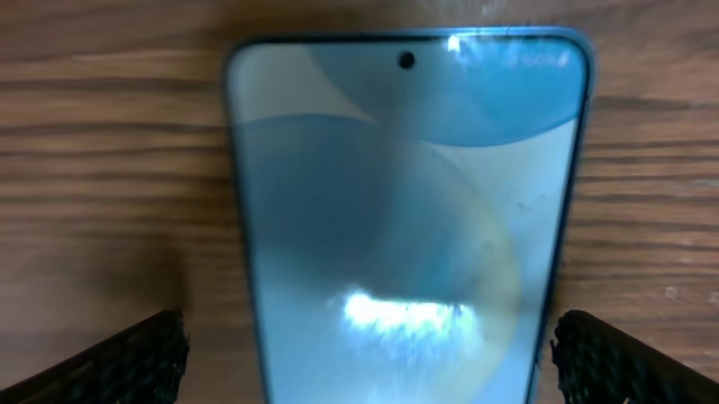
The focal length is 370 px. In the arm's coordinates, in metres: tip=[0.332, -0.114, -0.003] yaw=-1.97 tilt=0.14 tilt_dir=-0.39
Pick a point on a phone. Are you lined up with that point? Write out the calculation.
Phone: pixel (406, 134)
Where the gripper would land: (357, 316)
Gap right in the image: about 0.011 m
Gap up in the image: about 0.050 m
Image right, in the arm's axes = (cos(yaw), sin(yaw)) = (cos(-1.97), sin(-1.97)) = (-0.389, -0.921)
Image up, in the arm's axes = (-sin(yaw), cos(yaw)) = (0.921, -0.389)
Move = gap right * image right + gap up * image up = 0.011 * (-0.389, -0.921) + 0.050 * (0.921, -0.389) = (0.042, -0.030) m
New position = tip + move = (0.332, -0.114) + (0.042, -0.030) = (0.374, -0.144) m
Length of the move = sqrt(0.042^2 + (-0.030)^2) = 0.052 m
Lined up (within 0.02 m)? 0.052 >= 0.02, so no
